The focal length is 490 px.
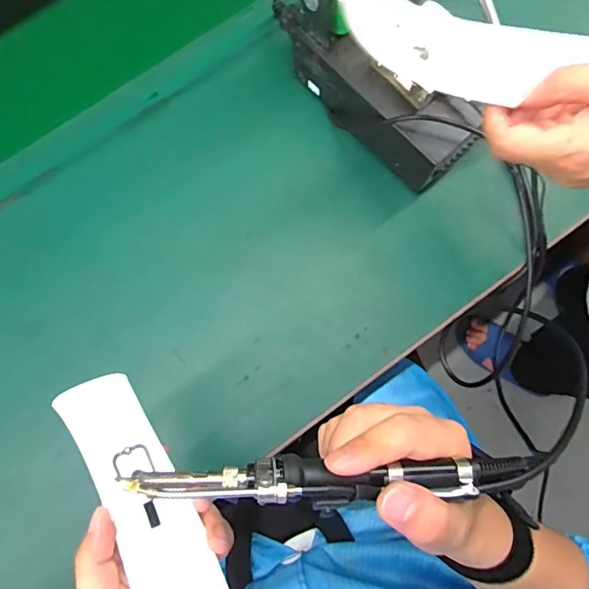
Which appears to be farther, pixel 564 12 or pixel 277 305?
pixel 564 12

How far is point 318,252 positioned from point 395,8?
0.225 metres

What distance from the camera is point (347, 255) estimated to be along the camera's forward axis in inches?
18.52

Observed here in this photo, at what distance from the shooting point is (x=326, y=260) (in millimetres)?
473

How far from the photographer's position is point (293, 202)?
481 mm

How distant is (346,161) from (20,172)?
0.324 metres

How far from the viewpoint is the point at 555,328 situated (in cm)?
112.5

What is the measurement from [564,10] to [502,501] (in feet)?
1.640

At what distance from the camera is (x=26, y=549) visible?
0.442m

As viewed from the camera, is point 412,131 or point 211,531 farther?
point 412,131

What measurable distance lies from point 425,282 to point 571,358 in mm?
800

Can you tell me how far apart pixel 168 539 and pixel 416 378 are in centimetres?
39.1

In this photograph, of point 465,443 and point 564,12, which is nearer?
point 465,443

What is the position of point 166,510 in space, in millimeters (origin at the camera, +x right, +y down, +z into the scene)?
(-83, 140, 316)

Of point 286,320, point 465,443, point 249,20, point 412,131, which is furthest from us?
point 249,20

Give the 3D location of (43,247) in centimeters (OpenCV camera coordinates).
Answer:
(-24.1, -4.5, 46.9)

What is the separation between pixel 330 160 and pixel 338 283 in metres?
0.123

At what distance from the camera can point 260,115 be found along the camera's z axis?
0.492 m

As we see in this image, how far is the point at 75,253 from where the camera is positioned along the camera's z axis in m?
0.470

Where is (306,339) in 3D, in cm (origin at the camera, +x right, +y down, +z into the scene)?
(1.2, 4.2, 45.8)

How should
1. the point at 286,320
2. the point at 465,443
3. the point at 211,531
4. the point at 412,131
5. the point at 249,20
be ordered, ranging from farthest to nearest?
the point at 249,20 > the point at 286,320 > the point at 412,131 > the point at 211,531 > the point at 465,443

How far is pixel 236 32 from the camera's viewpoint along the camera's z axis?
0.506 m

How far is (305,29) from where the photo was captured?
1.424 feet
